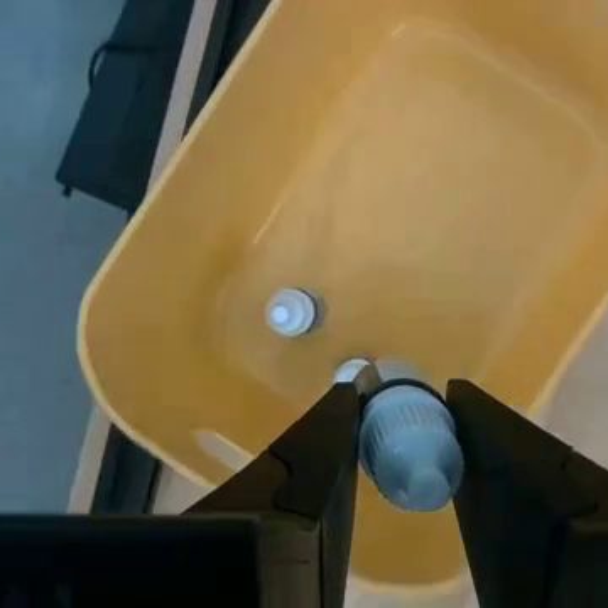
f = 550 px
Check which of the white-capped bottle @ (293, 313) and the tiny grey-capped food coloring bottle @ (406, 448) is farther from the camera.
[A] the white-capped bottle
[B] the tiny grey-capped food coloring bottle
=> [A] the white-capped bottle
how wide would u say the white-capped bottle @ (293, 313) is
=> 0.019 metres
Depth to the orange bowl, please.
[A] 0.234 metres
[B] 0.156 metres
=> [A] 0.234 metres
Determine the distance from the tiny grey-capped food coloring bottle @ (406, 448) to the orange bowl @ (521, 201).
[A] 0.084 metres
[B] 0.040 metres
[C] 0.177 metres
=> [C] 0.177 metres
